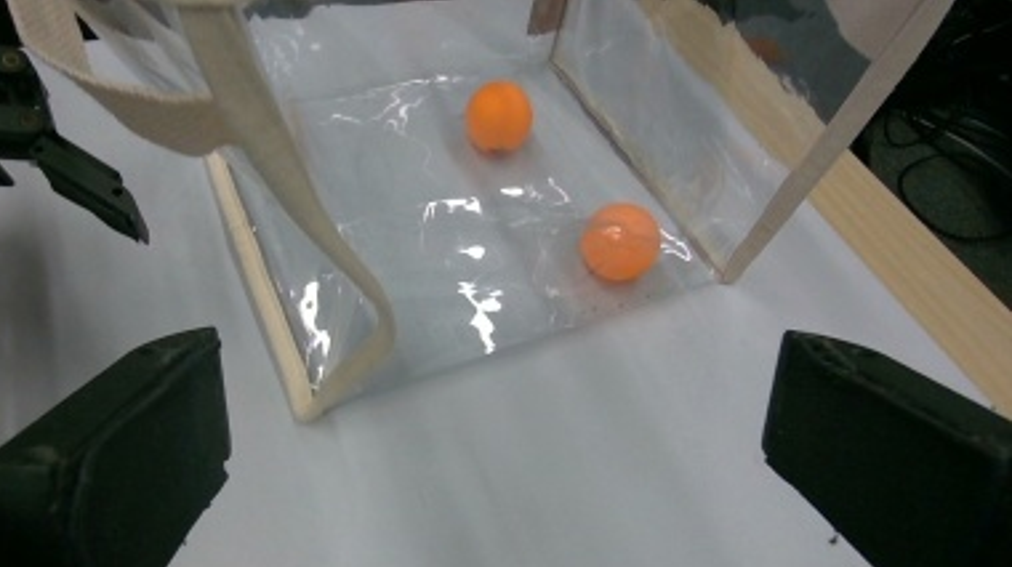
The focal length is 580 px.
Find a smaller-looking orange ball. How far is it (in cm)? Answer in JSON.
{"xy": [621, 230], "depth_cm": 29.8}
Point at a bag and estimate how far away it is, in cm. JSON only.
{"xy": [416, 256], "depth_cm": 31.0}
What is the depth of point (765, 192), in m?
0.270
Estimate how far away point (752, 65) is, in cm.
25.1
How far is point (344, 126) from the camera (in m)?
0.353
